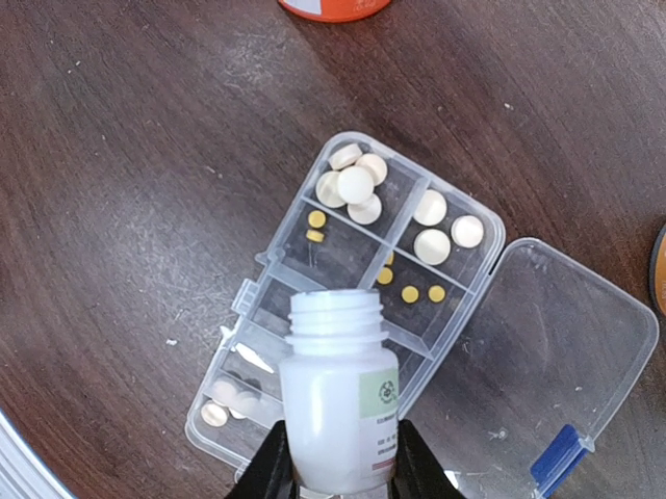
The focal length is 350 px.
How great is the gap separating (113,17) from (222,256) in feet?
0.403

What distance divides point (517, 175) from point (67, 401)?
0.234 metres

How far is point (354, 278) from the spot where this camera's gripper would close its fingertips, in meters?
0.054

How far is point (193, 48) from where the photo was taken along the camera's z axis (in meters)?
0.116

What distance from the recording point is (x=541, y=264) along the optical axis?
0.408 feet

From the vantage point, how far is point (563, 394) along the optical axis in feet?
0.428

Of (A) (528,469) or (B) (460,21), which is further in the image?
(A) (528,469)

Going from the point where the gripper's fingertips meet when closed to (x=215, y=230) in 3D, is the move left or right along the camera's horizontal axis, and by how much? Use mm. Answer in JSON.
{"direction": "left", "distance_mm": 46}

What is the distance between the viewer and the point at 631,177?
0.120 m

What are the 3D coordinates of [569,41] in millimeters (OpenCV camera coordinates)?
(103, -91, 114)

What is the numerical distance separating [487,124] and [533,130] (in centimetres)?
2.1

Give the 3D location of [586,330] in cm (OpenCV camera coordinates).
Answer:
(11.1, 3.7, 12.7)

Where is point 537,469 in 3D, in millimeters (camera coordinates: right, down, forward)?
(78, 87, 104)

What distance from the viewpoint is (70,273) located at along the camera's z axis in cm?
12.5

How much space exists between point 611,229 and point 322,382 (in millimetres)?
139

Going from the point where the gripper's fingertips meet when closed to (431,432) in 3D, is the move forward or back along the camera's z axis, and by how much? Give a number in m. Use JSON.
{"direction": "forward", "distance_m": 0.040}

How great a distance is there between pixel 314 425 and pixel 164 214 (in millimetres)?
95

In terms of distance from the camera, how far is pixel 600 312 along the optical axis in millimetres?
127

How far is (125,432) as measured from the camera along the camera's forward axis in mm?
133

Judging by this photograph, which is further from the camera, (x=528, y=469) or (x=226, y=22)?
(x=528, y=469)

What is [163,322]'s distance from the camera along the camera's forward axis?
5.00 inches

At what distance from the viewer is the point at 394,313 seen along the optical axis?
125mm

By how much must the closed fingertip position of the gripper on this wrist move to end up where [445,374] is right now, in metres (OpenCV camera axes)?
(0.041, -0.004, 0.037)

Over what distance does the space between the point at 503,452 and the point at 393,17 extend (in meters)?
0.194

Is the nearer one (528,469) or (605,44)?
(605,44)
